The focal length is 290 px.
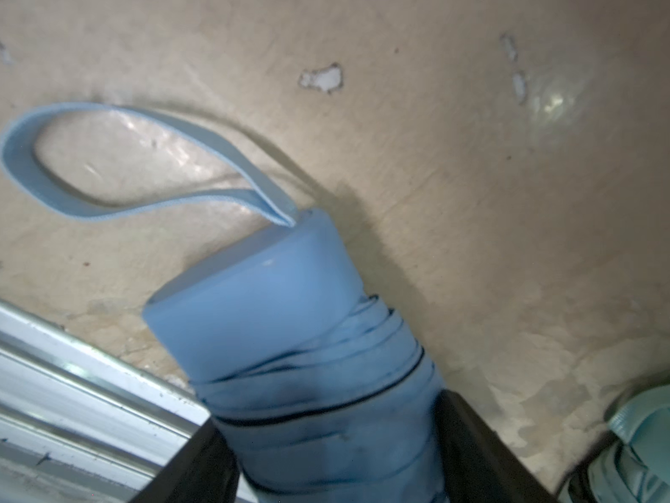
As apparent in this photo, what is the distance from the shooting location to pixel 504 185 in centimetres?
8.5

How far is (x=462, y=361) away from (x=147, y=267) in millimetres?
115

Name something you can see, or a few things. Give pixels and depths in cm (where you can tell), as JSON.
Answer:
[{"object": "blue umbrella", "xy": [259, 305]}, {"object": "metal rail", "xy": [30, 349], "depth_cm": 10.3}, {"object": "mint umbrella", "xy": [668, 437], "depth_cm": 10.4}]

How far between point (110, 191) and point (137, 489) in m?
0.129

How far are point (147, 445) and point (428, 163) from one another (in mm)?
151

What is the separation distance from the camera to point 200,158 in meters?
0.079

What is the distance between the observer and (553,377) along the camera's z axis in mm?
115

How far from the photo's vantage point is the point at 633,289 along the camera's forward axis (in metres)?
0.100

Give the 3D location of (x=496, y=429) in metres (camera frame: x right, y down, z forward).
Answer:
(0.073, 0.075, 0.127)

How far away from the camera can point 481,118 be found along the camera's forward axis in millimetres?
77

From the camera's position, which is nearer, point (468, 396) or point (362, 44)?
point (362, 44)

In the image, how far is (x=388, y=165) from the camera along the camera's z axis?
81 millimetres

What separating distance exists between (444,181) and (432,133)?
13 millimetres

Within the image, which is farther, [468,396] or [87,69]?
[468,396]

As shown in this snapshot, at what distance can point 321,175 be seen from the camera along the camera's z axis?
81 millimetres

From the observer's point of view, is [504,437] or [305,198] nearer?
[305,198]

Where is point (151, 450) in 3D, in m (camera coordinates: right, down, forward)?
(-0.077, 0.079, 0.124)

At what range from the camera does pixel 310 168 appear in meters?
0.081
